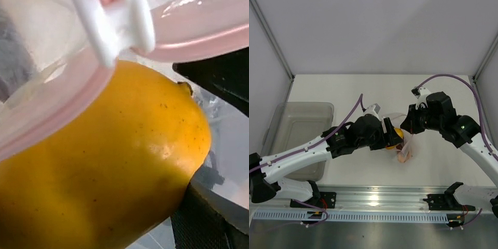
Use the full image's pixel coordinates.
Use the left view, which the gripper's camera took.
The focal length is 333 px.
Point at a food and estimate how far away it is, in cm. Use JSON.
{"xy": [92, 167], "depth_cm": 10.0}
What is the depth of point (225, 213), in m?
0.09
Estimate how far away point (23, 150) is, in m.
0.10
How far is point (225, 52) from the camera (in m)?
0.10
